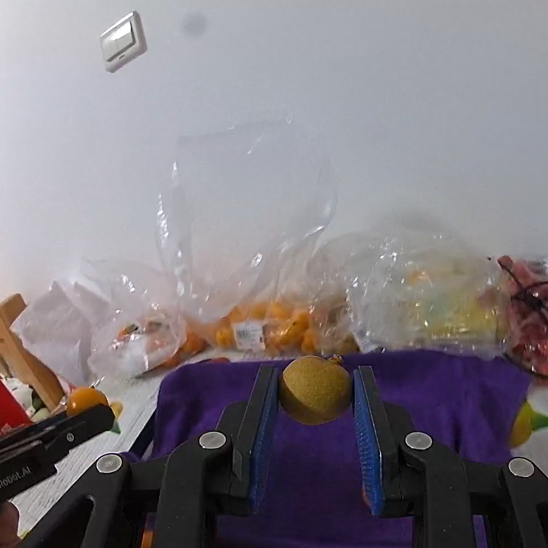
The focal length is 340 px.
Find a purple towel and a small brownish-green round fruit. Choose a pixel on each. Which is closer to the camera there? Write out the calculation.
Purple towel: pixel (448, 400), depth ~ 29.2 cm
Small brownish-green round fruit: pixel (317, 398), depth ~ 10.7 cm
Comparison: 10.7 < 29.2
Answer: small brownish-green round fruit
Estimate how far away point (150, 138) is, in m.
0.468
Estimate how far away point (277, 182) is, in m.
0.319
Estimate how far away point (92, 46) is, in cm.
39.2
